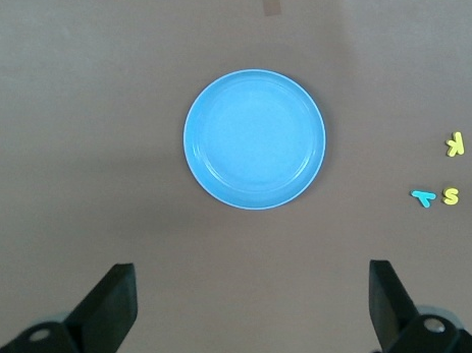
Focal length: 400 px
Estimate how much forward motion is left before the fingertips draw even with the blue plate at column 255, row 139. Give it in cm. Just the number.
40.4

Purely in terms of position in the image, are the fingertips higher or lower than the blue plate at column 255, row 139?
Lower.

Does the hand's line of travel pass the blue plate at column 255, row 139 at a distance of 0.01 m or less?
No.

